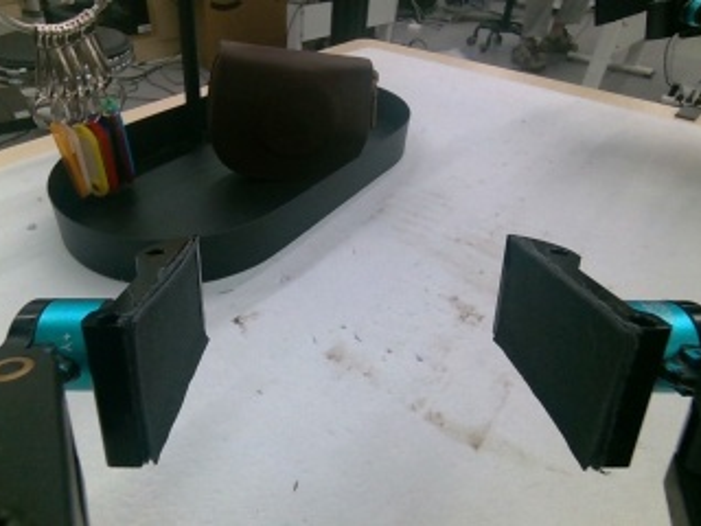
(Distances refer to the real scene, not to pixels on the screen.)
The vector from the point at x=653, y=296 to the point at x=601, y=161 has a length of 0.18 metres.
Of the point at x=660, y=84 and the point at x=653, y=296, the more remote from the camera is the point at x=660, y=84.
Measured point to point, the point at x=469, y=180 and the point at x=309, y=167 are 0.12 metres apart.
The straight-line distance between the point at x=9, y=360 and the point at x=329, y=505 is 0.13 metres.
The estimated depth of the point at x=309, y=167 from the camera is 0.33 metres.
